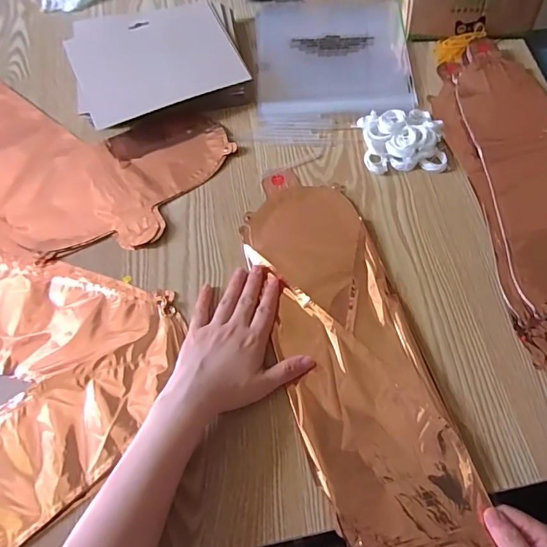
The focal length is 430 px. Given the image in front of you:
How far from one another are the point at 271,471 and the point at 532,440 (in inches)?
9.39

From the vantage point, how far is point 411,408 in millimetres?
376

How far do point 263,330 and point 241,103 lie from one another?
319 millimetres

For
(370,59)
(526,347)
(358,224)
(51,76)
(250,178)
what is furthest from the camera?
(51,76)

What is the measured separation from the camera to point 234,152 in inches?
21.71

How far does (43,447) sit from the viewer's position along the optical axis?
0.42 metres

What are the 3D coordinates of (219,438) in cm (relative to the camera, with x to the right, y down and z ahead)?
(-4.5, 15.1, 40.2)

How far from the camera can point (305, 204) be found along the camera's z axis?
0.50 metres

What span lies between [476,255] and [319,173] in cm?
20.8

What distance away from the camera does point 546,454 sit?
0.35 metres

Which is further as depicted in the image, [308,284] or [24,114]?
[24,114]

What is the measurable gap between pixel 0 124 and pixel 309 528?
0.61m

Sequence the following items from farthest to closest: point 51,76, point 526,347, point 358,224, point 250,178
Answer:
point 51,76 → point 250,178 → point 358,224 → point 526,347

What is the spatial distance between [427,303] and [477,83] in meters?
0.32

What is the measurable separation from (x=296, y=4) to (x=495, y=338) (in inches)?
22.41

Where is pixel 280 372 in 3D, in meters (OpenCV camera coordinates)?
(0.010, 0.093, 0.400)

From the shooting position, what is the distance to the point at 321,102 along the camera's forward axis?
57.1 centimetres

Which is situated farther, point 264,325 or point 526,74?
point 526,74

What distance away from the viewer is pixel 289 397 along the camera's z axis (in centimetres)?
40.5

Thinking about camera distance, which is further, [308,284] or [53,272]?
[53,272]

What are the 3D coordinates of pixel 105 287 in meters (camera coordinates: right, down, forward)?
(-0.166, 0.016, 0.486)

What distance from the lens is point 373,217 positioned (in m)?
0.48

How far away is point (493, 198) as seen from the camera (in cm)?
47.0
